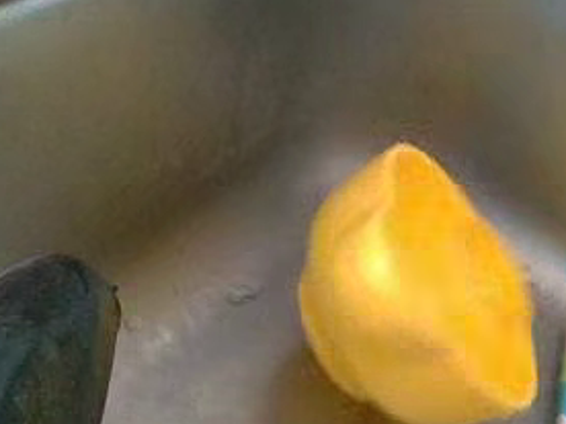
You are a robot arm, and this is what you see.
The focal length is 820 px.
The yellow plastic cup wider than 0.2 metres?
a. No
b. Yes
a. No

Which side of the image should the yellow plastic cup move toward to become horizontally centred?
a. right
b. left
b. left

